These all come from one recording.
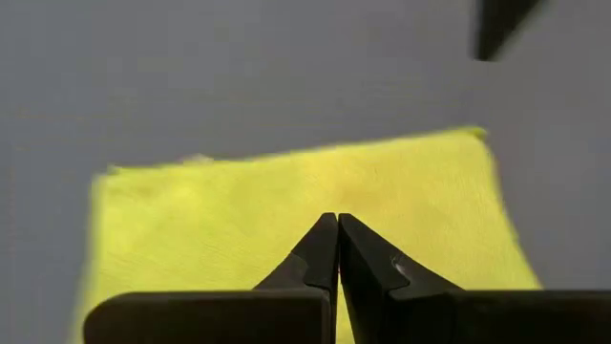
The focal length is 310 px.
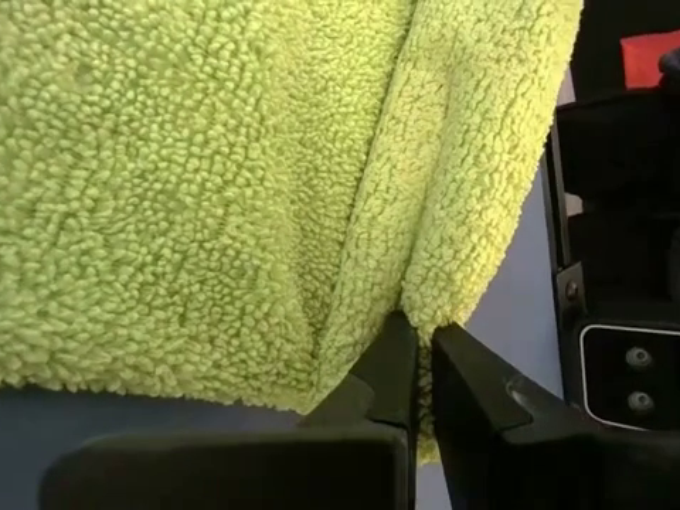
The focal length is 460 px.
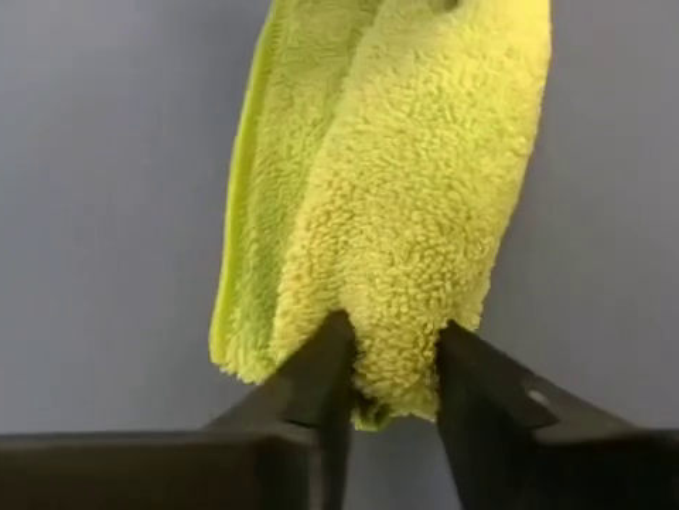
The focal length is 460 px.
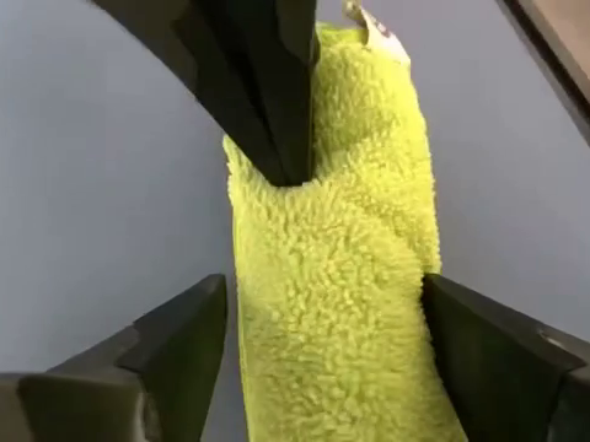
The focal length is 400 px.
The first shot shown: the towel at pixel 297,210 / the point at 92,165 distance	16.4 cm.
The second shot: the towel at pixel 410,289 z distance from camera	10.8 cm.
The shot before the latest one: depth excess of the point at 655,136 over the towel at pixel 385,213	2.4 cm.
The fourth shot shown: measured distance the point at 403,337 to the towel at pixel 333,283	2.1 cm.
